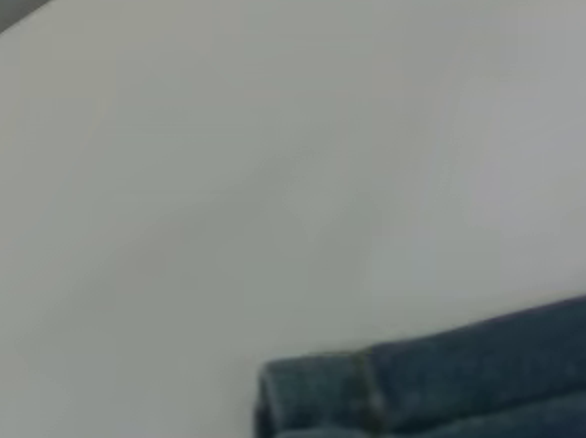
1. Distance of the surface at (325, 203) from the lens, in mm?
Estimated at 191 mm.
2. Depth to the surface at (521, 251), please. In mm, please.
Depth: 182 mm.
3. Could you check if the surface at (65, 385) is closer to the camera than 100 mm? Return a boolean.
false
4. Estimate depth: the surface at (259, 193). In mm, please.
It's 196 mm away.
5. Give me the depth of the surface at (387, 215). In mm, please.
188 mm.
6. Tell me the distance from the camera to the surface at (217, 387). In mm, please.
I'd say 192 mm.
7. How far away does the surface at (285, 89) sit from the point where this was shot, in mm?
The depth is 198 mm.
